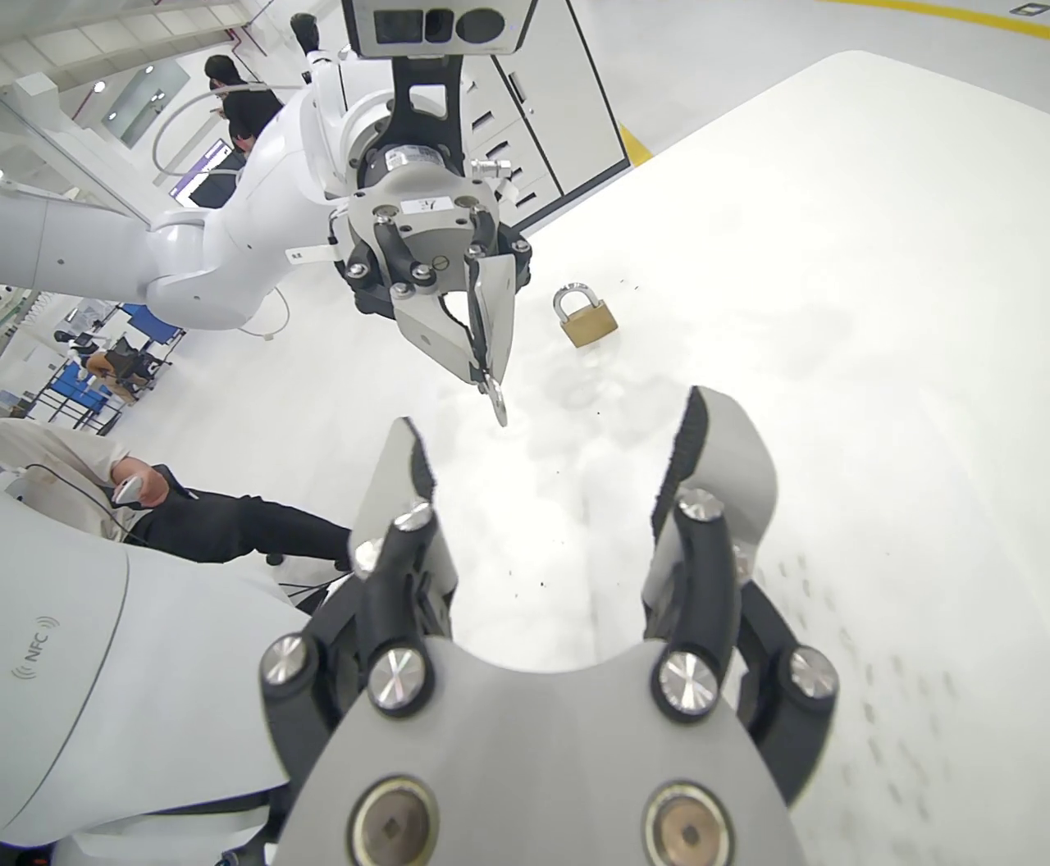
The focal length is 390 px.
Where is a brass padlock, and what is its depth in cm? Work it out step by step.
Pixel: (588, 323)
Opposite edges: (561, 324), (602, 301)
Size in the image = sqrt((602 - 561)^2 + (324 - 301)^2) = 47 px
True size: about 4.1 cm
Distance from the camera = focal length * true size / size in the image = 390 * 4.1 / 47 = 34.0 cm
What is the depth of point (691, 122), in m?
1.903
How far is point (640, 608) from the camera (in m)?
0.223
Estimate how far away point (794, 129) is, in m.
0.395
